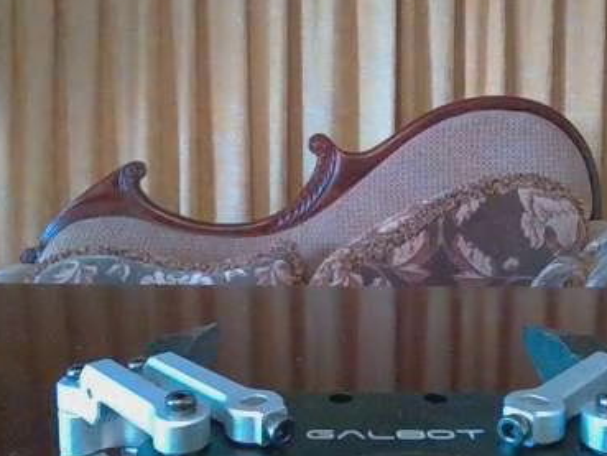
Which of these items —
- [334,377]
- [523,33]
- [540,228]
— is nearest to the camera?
[334,377]

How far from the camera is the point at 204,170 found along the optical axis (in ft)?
8.09

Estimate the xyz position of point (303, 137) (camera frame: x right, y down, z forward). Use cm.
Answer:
(0.4, -34.1, 239.6)

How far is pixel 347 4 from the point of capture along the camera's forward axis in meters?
2.32

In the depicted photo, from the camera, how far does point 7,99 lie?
8.112 ft

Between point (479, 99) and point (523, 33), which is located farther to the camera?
point (523, 33)

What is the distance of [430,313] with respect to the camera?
0.60 meters

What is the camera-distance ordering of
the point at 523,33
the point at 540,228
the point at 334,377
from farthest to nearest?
the point at 523,33, the point at 540,228, the point at 334,377

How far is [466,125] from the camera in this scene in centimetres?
181.6

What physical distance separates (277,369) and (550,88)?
2169mm

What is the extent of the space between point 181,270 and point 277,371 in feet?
4.22

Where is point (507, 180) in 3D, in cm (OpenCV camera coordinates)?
(51.9, -12.2, 160.3)

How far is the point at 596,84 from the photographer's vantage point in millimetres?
2289

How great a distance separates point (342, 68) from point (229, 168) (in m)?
0.57

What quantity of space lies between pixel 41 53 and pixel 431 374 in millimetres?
2371

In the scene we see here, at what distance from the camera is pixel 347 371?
0.47m

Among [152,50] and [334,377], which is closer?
[334,377]

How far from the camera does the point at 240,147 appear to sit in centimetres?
241.3

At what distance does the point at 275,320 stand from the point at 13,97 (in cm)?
223.4

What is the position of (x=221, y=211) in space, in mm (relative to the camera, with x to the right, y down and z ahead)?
(-308, -67, 2475)

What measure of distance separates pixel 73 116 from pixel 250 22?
2.495ft

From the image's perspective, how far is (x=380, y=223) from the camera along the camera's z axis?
5.648 ft
